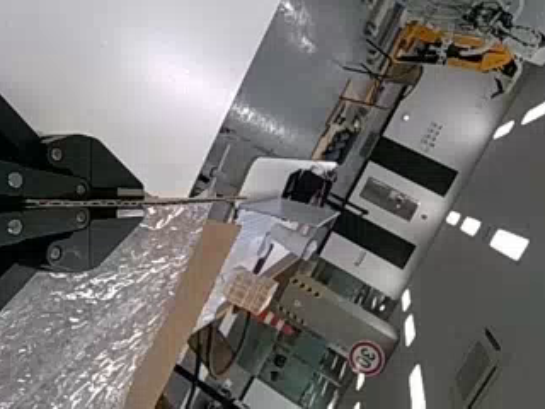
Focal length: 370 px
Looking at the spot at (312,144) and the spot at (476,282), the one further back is the spot at (476,282).
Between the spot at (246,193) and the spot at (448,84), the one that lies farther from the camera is the spot at (448,84).
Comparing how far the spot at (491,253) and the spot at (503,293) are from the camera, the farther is the spot at (491,253).
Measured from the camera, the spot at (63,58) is 1 foot away.
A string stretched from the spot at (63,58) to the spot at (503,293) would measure 16 feet.
